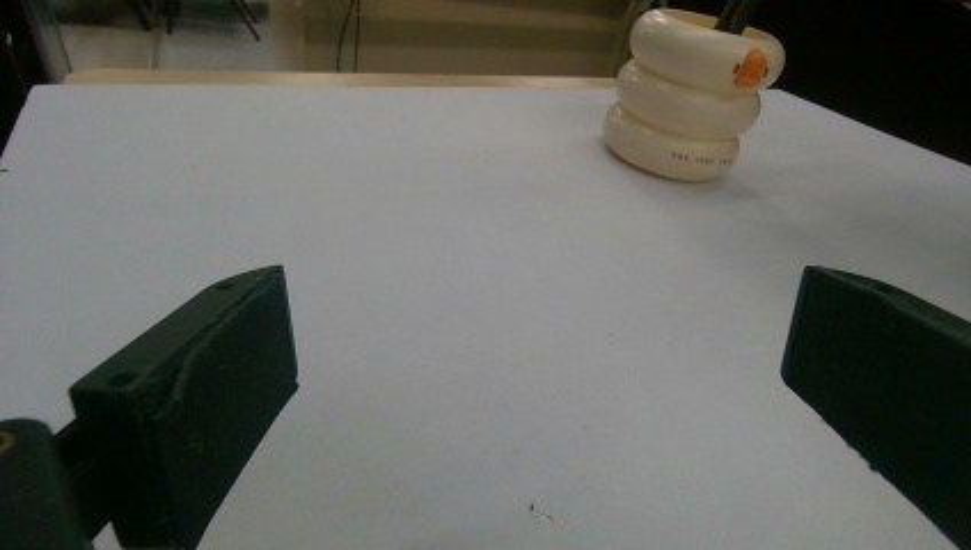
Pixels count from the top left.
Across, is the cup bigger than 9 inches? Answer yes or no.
no

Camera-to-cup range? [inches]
Close to 12.3 inches.

